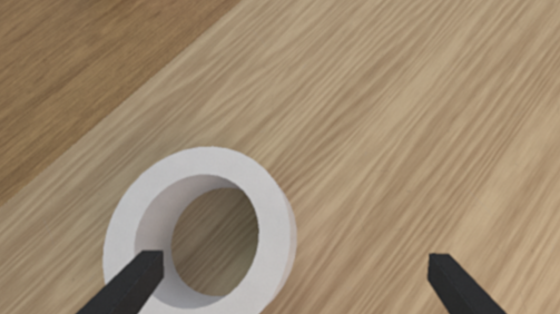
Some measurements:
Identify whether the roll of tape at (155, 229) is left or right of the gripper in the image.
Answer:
left
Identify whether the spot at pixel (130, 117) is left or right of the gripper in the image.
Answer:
left
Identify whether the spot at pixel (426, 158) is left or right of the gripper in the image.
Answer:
right
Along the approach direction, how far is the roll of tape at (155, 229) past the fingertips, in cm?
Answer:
9.4 cm
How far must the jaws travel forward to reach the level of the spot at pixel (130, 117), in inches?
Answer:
6.6 in
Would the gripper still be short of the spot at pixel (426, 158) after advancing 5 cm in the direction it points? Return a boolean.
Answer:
true
